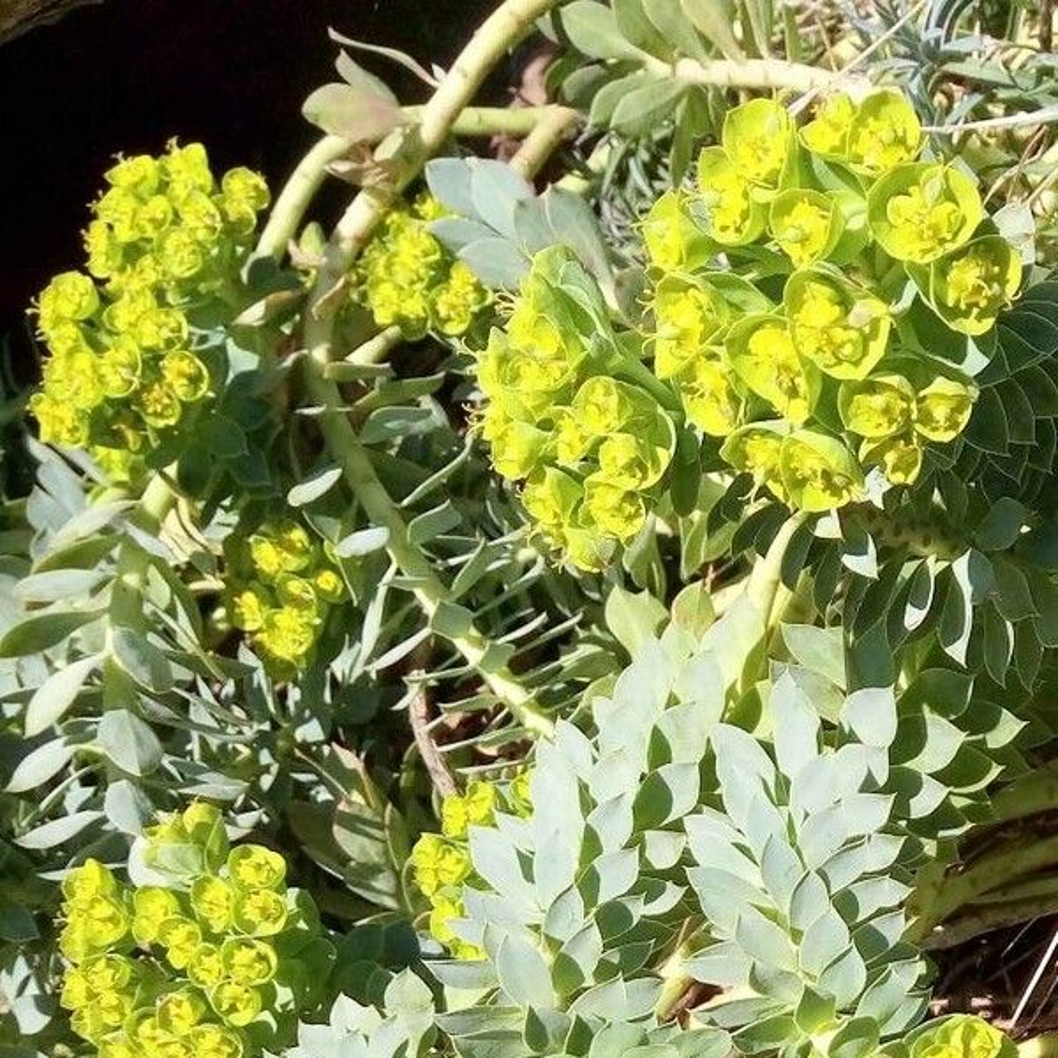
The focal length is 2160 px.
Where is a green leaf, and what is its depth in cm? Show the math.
Location: (59, 586)
Edges: (14, 593), (106, 575)
Size in the image = sqrt((106 - 14)**2 + (593 - 575)**2) = 94 px
Real size ~ 2.1 cm
Depth = focal length * real size / size in the image = 2160 * 2.1 / 94 = 48.3 cm
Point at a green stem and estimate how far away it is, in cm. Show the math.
Location: (415, 558)
Edges: (305, 374), (545, 734)
Size in the image = sqrt((545 - 305)**2 + (734 - 374)**2) = 433 px
Real size ~ 9.7 cm
Depth = focal length * real size / size in the image = 2160 * 9.7 / 433 = 48.4 cm
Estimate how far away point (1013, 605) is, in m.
0.412
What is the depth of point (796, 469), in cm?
37.0
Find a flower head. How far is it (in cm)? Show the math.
Location: (923, 212)
Edges: (870, 221), (979, 201)
Size in the image = sqrt((979 - 870)**2 + (221 - 201)**2) = 111 px
Real size ~ 1.9 cm
Depth = focal length * real size / size in the image = 2160 * 1.9 / 111 = 37.0 cm
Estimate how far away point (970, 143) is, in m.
0.453
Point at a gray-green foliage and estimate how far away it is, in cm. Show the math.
Location: (806, 880)
Edges: (789, 676), (820, 1050)
Size in the image = sqrt((820 - 789)**2 + (1050 - 676)**2) = 375 px
Real size ~ 6.8 cm
Depth = focal length * real size / size in the image = 2160 * 6.8 / 375 = 39.2 cm
